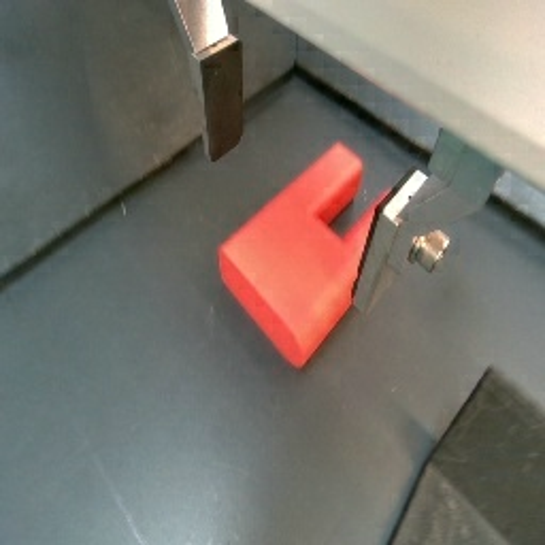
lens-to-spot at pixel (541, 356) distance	18 cm
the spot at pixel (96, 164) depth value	21 cm
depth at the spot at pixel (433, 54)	6 cm
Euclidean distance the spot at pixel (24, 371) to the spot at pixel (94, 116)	12 cm
